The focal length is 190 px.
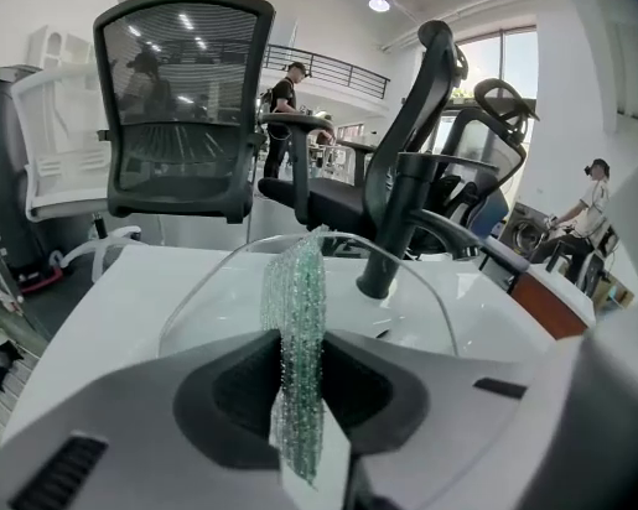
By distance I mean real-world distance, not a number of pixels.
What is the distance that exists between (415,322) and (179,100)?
2.261 feet

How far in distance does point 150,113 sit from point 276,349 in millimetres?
640

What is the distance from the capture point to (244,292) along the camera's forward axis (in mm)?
193

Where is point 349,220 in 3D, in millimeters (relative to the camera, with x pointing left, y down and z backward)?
(-96, -104, -565)

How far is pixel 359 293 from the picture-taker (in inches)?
9.54

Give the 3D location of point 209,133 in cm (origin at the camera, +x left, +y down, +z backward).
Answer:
(29.7, -33.9, -40.0)

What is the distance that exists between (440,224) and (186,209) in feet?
1.86

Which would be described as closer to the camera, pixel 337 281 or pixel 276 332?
pixel 276 332

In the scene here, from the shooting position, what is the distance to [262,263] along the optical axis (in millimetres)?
235

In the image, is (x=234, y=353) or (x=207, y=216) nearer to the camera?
(x=234, y=353)

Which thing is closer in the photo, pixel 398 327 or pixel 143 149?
pixel 398 327

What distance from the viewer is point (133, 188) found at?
0.38 m

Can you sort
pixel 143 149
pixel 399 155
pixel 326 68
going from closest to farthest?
pixel 399 155 → pixel 143 149 → pixel 326 68

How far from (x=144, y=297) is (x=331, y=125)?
576 mm

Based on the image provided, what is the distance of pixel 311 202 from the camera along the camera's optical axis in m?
0.59

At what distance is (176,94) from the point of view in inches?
11.40

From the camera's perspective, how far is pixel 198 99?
32.2cm

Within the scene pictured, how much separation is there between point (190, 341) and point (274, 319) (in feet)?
0.34

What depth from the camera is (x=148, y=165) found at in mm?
374

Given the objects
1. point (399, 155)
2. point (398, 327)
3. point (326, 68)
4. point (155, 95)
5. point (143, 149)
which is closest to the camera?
point (399, 155)

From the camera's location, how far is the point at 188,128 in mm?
368

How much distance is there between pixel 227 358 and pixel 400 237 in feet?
0.66

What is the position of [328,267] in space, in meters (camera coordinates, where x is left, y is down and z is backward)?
(-0.014, 0.018, -0.265)
